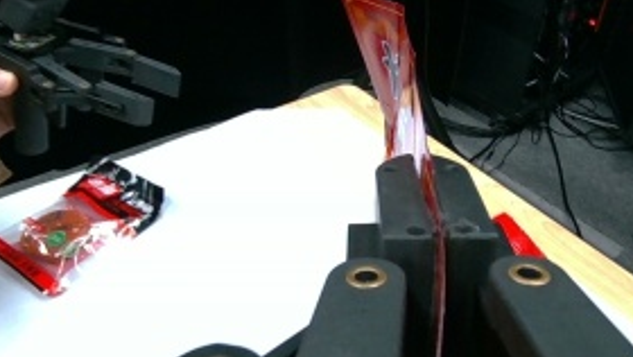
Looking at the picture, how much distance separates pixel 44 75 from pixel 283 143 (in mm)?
334

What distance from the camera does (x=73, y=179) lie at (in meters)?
0.620

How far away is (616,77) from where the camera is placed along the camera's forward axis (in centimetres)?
175.2

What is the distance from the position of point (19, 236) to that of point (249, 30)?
1.111 metres

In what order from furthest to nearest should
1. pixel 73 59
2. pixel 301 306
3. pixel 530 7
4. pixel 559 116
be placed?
pixel 559 116 > pixel 530 7 > pixel 301 306 > pixel 73 59

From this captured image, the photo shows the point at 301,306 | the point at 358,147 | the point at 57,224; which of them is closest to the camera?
the point at 301,306

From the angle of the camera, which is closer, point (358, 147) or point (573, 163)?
point (358, 147)

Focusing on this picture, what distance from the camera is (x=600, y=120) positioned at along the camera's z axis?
6.146 ft

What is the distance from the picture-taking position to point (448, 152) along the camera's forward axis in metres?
0.685

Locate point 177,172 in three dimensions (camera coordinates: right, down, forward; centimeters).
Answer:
(-16.8, -0.8, 62.8)

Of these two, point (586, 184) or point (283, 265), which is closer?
point (283, 265)

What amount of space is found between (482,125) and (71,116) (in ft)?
4.555

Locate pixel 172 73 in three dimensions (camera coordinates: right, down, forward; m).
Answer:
(-0.118, -0.089, 0.426)

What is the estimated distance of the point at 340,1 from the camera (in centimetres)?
163.0

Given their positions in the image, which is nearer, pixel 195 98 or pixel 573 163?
pixel 195 98

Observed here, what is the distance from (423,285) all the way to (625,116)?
191.5 cm

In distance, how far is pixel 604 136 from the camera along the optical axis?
1.800 metres

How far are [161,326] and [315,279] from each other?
145mm

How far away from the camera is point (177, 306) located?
0.482 m

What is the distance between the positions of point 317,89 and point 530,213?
128.3cm

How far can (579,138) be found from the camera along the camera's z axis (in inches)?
70.66

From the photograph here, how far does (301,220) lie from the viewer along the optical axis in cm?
56.3

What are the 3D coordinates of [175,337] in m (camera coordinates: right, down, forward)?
(-0.123, 0.141, 0.457)
